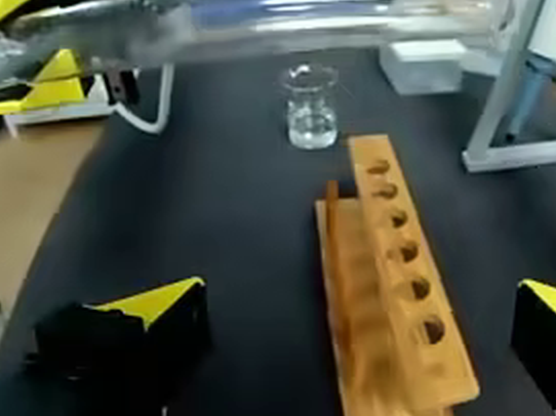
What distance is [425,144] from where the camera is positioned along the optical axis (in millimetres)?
493

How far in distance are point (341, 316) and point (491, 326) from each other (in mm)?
117

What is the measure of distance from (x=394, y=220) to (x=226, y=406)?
181 mm

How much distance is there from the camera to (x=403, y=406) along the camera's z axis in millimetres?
254

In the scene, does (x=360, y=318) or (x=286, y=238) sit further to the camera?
(x=286, y=238)

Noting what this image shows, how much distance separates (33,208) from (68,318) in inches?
76.81

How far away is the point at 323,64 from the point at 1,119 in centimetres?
260.6

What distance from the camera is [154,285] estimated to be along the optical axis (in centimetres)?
37.8

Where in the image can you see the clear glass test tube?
[273,21]

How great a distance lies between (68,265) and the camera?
40.2 centimetres

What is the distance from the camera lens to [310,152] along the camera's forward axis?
1.668 feet

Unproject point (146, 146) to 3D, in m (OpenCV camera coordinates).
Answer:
(-0.176, -0.076, 0.556)

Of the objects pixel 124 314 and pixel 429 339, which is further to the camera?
pixel 429 339

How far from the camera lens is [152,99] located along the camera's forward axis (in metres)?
0.659

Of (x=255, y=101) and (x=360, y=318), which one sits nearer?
(x=360, y=318)

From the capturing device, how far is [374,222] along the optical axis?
0.940 ft

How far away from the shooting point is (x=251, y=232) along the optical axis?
0.417m

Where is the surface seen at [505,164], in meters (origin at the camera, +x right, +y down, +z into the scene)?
(0.253, -0.043, 0.436)
